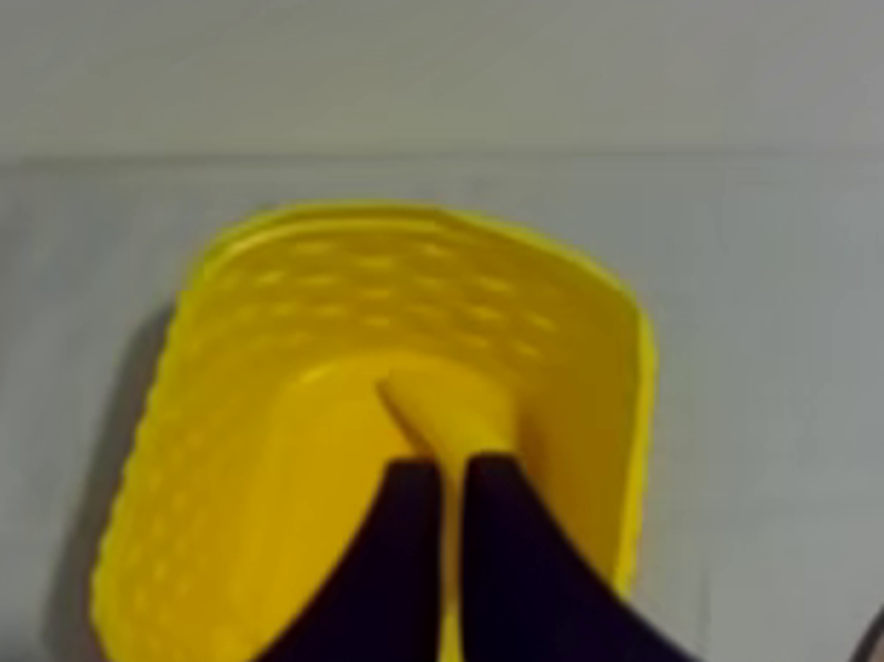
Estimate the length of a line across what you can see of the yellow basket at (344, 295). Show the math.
Physical size: about 20.9 cm
Edge pixels: (123, 489), (651, 346)
Apparent size = sqrt((651 - 123)^2 + (489 - 346)^2) = 547 px
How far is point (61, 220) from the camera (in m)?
0.594
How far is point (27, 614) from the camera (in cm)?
47.2
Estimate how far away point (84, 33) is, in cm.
54.6
